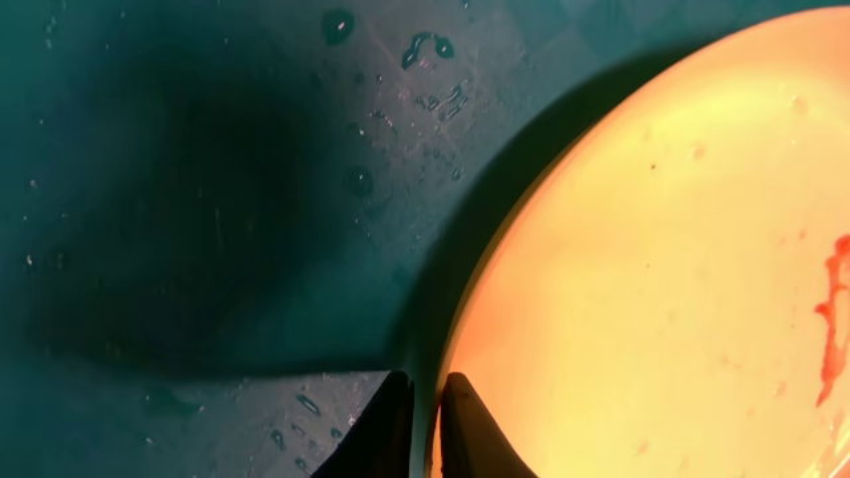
Tell the distance of the fingers tips to the plate at [664, 266]. Measure in cm. Tell me briefly.
7.3 centimetres from the fingertips.
How far away along the pointing direction is the wet tray at [199, 199] from the gripper fingertips (cm)? Tell me briefly.
1.0 centimetres or so.
What is the vertical displacement of the wet tray at [199, 199] from the gripper axis in the end effector's frame (cm)? Tell me briefly.
4.2 centimetres up.
